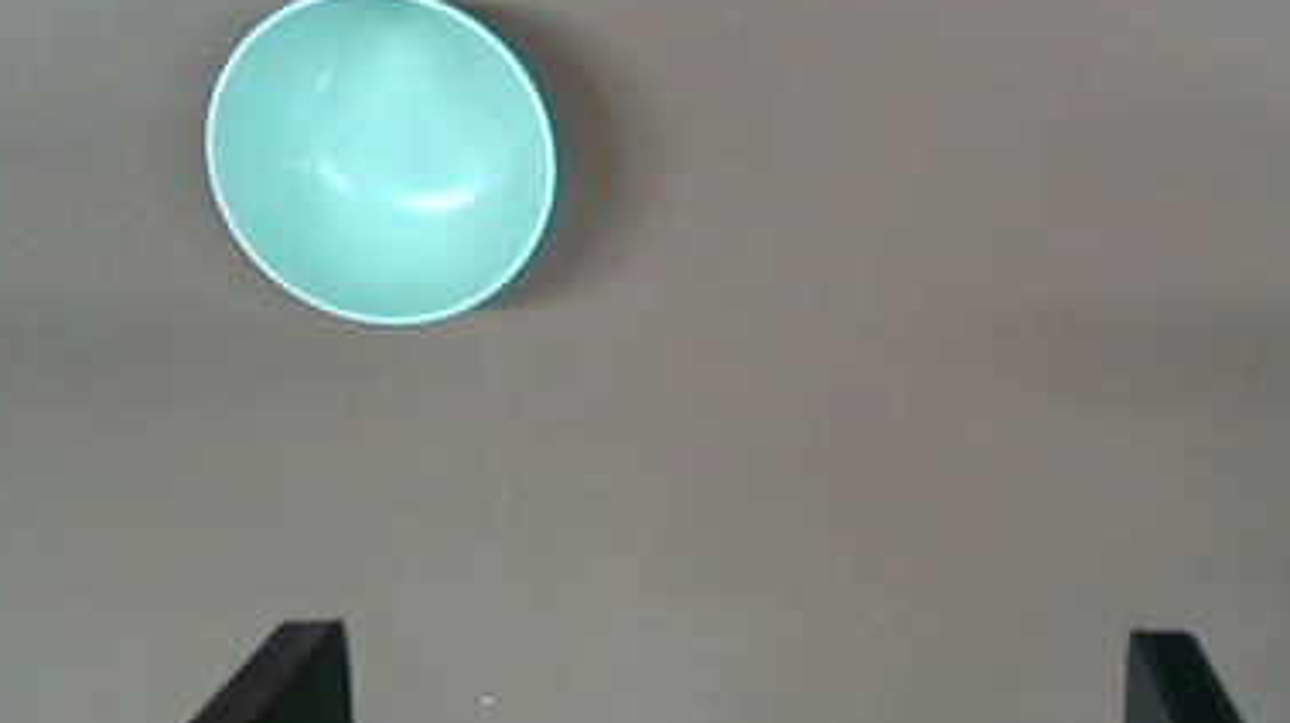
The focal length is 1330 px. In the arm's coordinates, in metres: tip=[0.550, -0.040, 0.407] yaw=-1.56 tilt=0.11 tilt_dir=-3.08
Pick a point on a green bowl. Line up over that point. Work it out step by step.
Green bowl: pixel (377, 138)
Going straight down, the gripper lands at: (794, 131)
Gap right in the image ≈ -0.157 m
Gap up in the image ≈ 0.000 m
Image right, in the arm's axes = (cos(yaw), sin(yaw)) = (cos(-1.56), sin(-1.56)) = (0.011, -1.000)
Image up, in the arm's axes = (-sin(yaw), cos(yaw)) = (1.000, 0.011)
Move = gap right * image right + gap up * image up = -0.157 * (0.011, -1.000) + 0.000 * (1.000, 0.011) = (-0.002, 0.157) m
New position = tip + move = (0.550, -0.040) + (-0.002, 0.157) = (0.548, 0.117) m
Length of the move = sqrt((-0.002)^2 + 0.157^2) = 0.157 m
Lined up before the move (within 0.02 m)? 0.157 >= 0.02, so no
